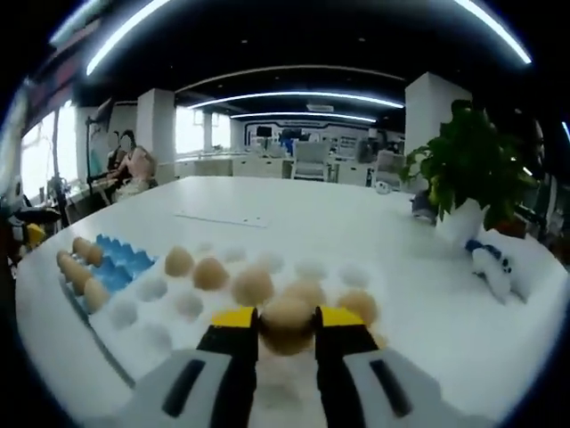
What is the range offset of the spot at (373, 112) behind the brown egg at (287, 328)?
A: 331.3 cm B: 484.0 cm
B
If you measured straight from the brown egg at (287, 328) to the white tray at (156, 335) with a ruler, what would you get?
A: 6.0 cm B: 26.4 cm C: 12.6 cm
C
Need depth of the spot at (362, 165) from the camera.
A: 233.3 cm B: 129.8 cm
A
Let me know the depth of the white tray at (156, 335).
A: 5.3 cm B: 2.5 cm C: 1.2 cm D: 11.3 cm
D
Please tell me the depth of the spot at (162, 215) as seen from the camera.
A: 137.3 cm B: 25.8 cm C: 45.0 cm D: 78.6 cm
C
What is the depth value of the spot at (254, 233)?
A: 37.5 cm B: 19.1 cm
A
